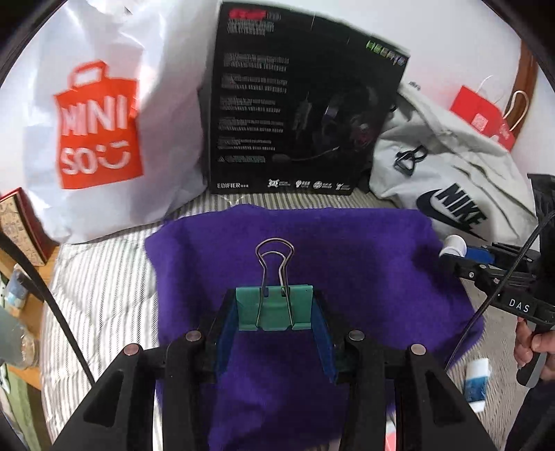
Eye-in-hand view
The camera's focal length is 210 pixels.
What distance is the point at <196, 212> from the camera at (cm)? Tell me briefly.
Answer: About 24.4 centimeters from the camera.
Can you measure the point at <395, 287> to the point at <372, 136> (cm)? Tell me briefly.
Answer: 19.1 centimeters
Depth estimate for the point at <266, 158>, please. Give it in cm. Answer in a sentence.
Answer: It's about 23.9 centimeters away.
